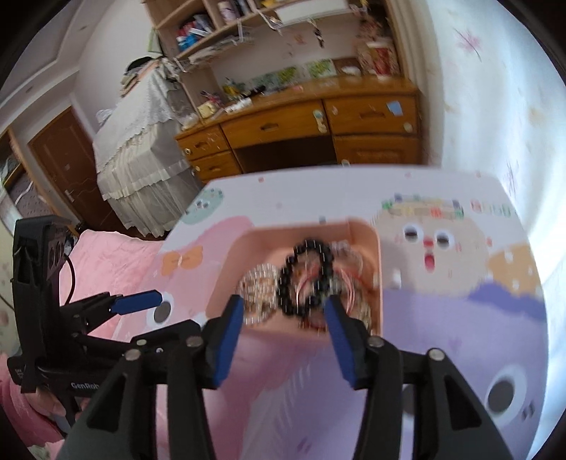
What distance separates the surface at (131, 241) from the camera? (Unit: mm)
About 772 mm
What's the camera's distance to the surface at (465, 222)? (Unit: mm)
About 222 mm
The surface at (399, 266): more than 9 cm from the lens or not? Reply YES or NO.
YES
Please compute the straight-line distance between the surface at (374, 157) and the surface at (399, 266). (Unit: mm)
About 674 mm
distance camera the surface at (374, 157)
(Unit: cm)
About 74.9 cm
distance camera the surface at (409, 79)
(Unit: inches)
About 22.3 in
